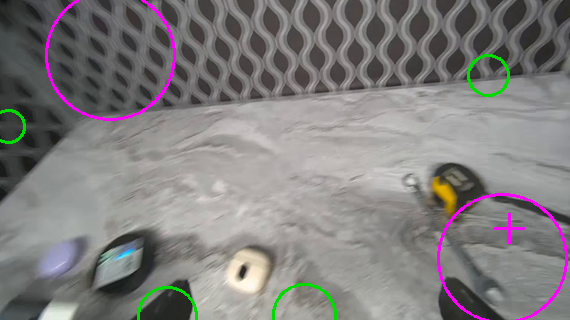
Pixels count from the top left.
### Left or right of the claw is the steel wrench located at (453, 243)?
Right.

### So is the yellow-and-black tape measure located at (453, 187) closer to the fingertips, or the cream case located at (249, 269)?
The cream case.

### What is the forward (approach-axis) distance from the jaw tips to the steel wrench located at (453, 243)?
18.3 cm.

